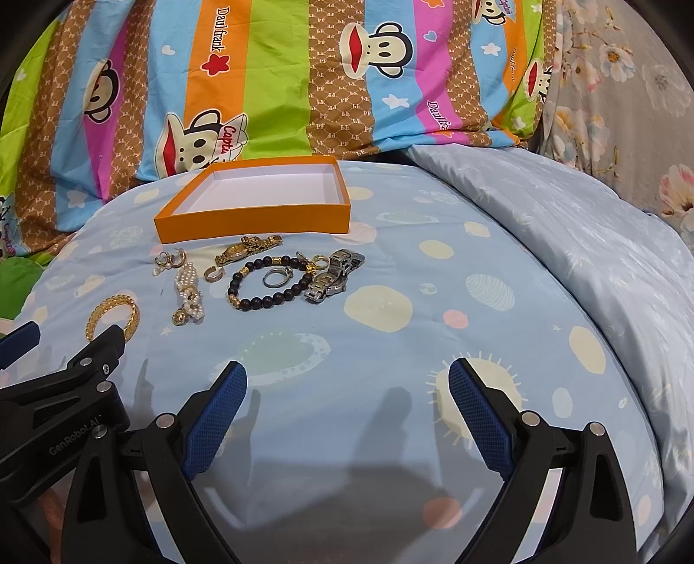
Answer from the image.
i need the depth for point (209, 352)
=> 0.153m
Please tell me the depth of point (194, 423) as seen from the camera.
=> 0.067m
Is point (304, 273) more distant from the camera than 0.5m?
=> no
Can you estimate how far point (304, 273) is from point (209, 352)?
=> 0.099m
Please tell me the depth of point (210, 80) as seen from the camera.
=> 0.386m
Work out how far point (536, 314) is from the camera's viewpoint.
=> 0.193m
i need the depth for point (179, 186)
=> 0.365m
